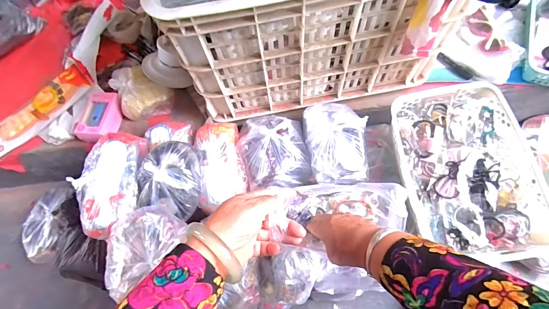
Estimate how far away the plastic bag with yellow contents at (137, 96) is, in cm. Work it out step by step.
Endpoints: (113, 89), (172, 89)
Physical span ≈ 13.2 cm
Apparent span = 172 − 113 = 59 px
Focal length ≈ 300 px
Depth = focal length × physical span ÷ apparent span = 300 × 13.2 ÷ 59 = 67.1 cm
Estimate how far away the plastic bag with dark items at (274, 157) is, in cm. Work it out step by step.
Endpoints: (238, 152), (307, 152)
Physical span ≈ 13.7 cm
Apparent span = 307 − 238 = 69 px
Depth = focal length × physical span ÷ apparent span = 300 × 13.7 ÷ 69 = 59.6 cm
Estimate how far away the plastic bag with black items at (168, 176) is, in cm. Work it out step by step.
Endpoints: (183, 142), (183, 221)
Physical span ≈ 14.4 cm
Apparent span = 221 − 142 = 79 px
Depth = focal length × physical span ÷ apparent span = 300 × 14.4 ÷ 79 = 54.7 cm
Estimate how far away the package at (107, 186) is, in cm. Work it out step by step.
Endpoints: (108, 133), (107, 238)
Physical span ≈ 19.1 cm
Apparent span = √((108 − 107)² + (238 − 133)²) = 105 px
Depth = focal length × physical span ÷ apparent span = 300 × 19.1 ÷ 105 = 54.6 cm
